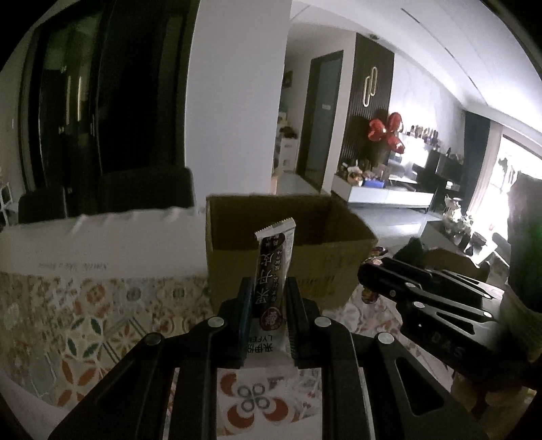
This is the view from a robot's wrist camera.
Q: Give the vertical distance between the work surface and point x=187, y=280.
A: It's 0 mm up.
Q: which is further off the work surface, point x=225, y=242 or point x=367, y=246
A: It's point x=367, y=246.
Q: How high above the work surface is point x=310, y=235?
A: It's 68 mm up.
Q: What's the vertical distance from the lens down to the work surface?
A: The camera is at 289 mm.
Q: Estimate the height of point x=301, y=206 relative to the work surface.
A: It's 134 mm up.
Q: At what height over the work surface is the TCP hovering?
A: I'd estimate 191 mm.
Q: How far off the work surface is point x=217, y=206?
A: It's 137 mm up.
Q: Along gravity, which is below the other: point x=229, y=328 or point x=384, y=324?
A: It's point x=384, y=324.
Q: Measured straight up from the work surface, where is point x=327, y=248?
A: It's 148 mm up.
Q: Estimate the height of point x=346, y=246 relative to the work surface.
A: It's 148 mm up.
